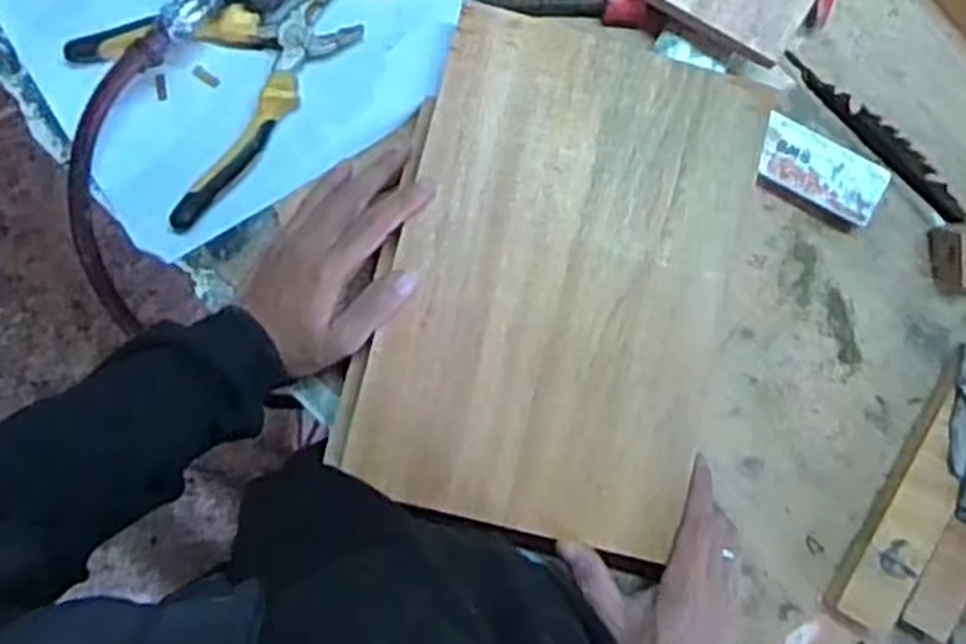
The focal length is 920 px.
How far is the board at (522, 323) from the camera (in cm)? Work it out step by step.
Endpoints: (627, 40), (489, 526)
True span ≈ 30.9 cm
Span in the image = √((627 - 489)² + (526 - 40)²) = 505 px
Distance = focal length × true span / span in the image = 920 × 30.9 / 505 = 56.3 cm
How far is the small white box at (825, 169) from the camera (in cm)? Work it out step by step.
Endpoints: (763, 141), (880, 202)
True span ≈ 8.8 cm
Span in the image = √((880 - 763)² + (202 - 141)²) = 132 px
Distance = focal length × true span / span in the image = 920 × 8.8 / 132 = 61.3 cm
